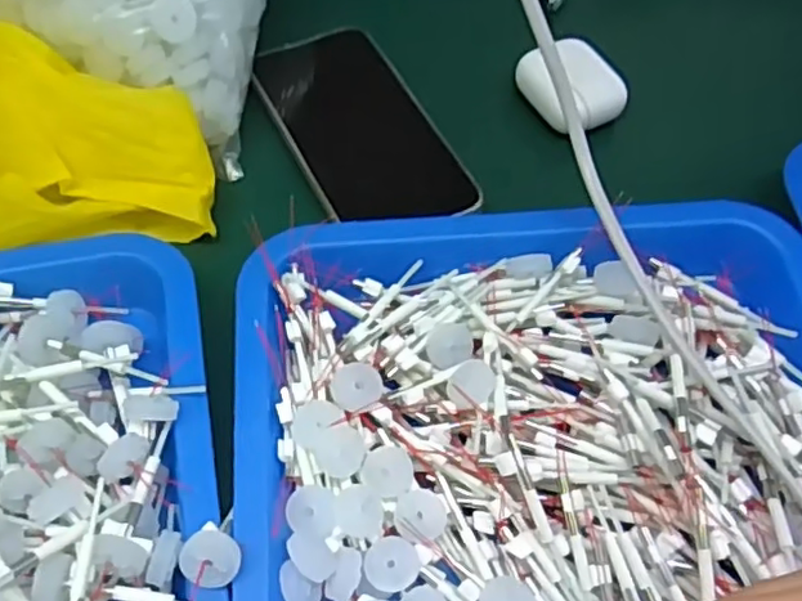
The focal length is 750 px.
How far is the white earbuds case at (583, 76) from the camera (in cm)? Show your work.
Edge pixels: (535, 47), (604, 125)
True size ~ 5.7 cm
Apparent size = sqrt((604 - 535)**2 + (125 - 47)**2) = 104 px
Depth = focal length * true size / apparent size = 750 * 5.7 / 104 = 41.1 cm
